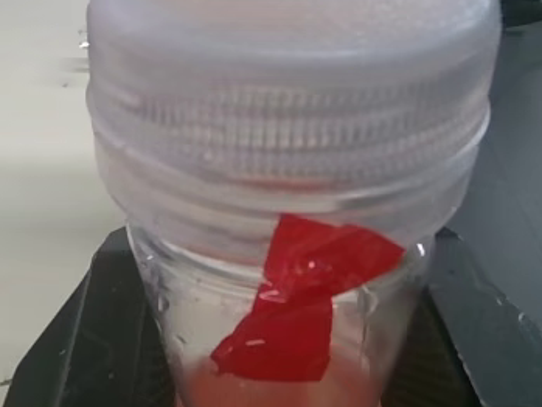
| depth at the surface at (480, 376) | 6.1cm |
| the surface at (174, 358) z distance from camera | 6.8cm |
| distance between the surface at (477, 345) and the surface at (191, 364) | 2.9cm |
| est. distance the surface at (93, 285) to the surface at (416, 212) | 3.5cm |
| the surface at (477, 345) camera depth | 6.3cm |
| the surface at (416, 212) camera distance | 6.1cm |
